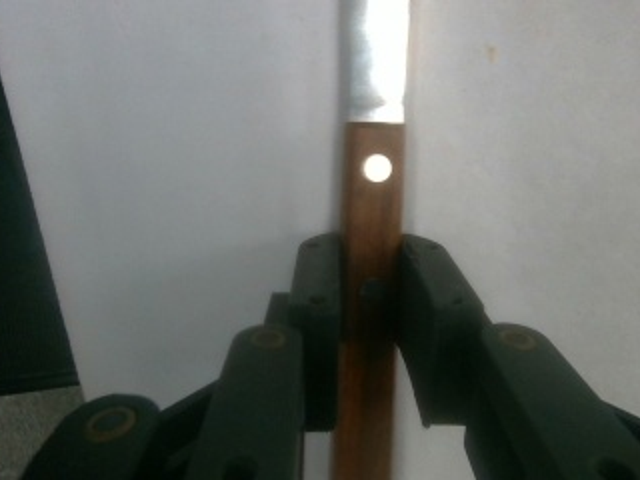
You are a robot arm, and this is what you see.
how far the spot at pixel <477, 69> from the spot at pixel <97, 27>
Answer in inches. 3.4
please estimate depth for the spot at pixel <509, 185>
Answer in inches. 4.1
How far from the camera would you say the spot at pixel <477, 69> is (inches)? 3.9
Depth reading at the spot at pixel <269, 55> (inches)? 3.8
which of the spot at pixel <421, 373> and the spot at pixel <271, 407> does the camera see from farther away spot at pixel <421, 373>
Say the depth of the spot at pixel <345, 187>. Answer in inches. 3.6
How far from the spot at pixel <271, 407> is the spot at pixel <421, 373> (inches)? 1.3
